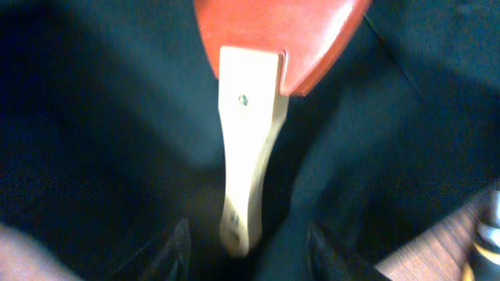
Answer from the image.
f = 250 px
Decreasing the gripper's distance from the scraper at [276, 40] requires a lateral move to the right.
The translation of the wooden handle at [252, 104] that puts it where the scraper at [276, 40] is, in camera coordinates, is 0.4 inches to the right, 1.1 inches up and 0.4 inches back.
